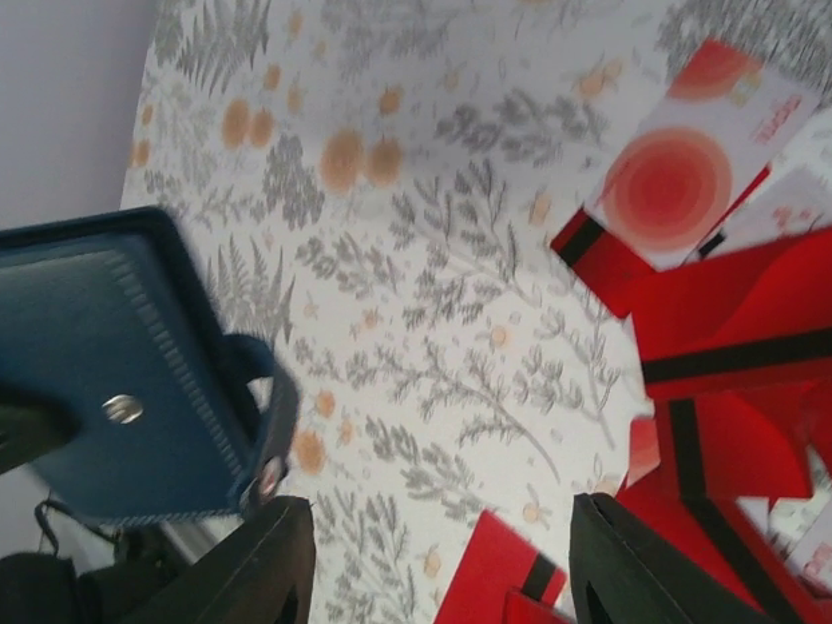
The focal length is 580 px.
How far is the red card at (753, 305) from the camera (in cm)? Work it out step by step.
True span ≈ 5.2 cm
Opposite edges: (741, 251), (772, 384)
Span in the image = √((772 − 741)² + (384 − 251)²) = 137 px
Depth = focal length × true span ÷ span in the image = 580 × 5.2 ÷ 137 = 22.0 cm
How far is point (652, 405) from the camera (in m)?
0.248
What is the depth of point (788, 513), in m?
0.211
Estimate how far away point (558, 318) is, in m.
0.277
